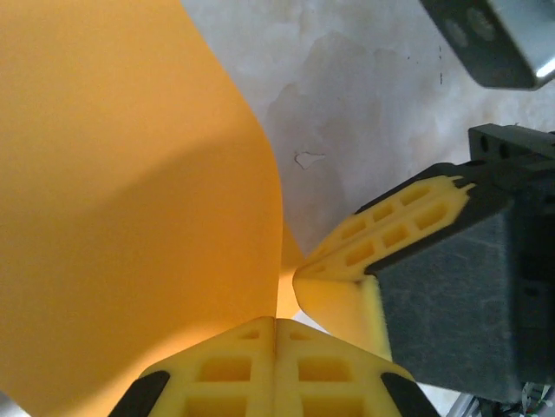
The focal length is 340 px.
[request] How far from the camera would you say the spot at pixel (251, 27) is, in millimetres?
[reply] 121 mm
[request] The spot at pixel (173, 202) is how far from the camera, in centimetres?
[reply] 11.0 cm
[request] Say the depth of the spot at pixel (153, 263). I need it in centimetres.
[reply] 10.8 cm
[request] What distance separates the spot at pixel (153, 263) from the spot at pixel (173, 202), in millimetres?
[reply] 20 mm
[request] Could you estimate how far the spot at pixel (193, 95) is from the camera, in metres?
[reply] 0.110 m
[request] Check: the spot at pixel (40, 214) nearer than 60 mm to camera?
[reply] no
